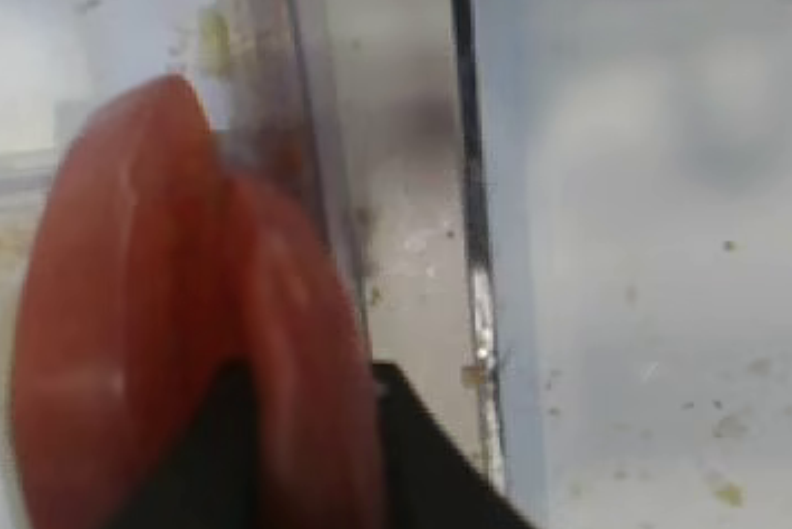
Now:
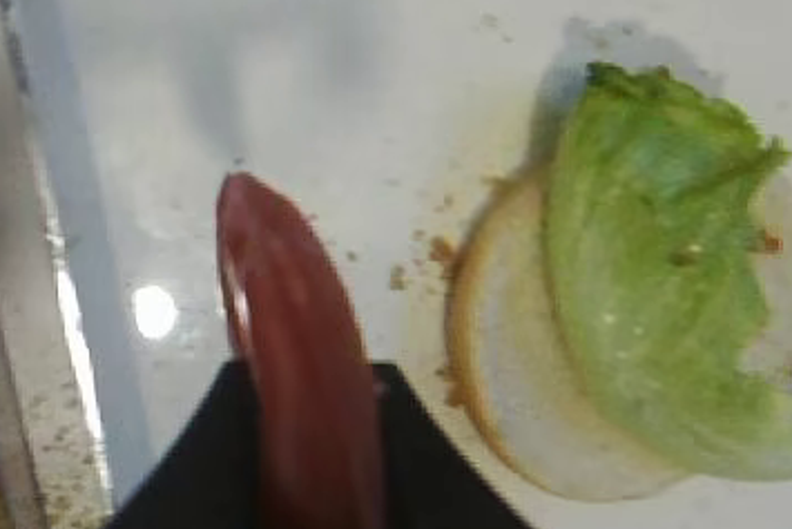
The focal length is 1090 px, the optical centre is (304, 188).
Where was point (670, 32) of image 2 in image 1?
out of view
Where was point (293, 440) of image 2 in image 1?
on the gripper
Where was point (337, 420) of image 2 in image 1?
on the gripper
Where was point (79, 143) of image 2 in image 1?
[508, 199]
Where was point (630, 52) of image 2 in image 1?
out of view
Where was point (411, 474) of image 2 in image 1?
on the gripper
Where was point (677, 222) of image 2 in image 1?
out of view
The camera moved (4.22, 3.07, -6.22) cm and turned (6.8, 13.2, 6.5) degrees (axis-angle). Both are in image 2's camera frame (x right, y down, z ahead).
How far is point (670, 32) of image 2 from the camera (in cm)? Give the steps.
Match in image 1: out of view, so can't triangulate
Depth by eye ≈ 25.5 cm
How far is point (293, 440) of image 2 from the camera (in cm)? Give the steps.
Match in image 1: it moves with the camera, so can't triangulate
Depth by eye ≈ 9.2 cm
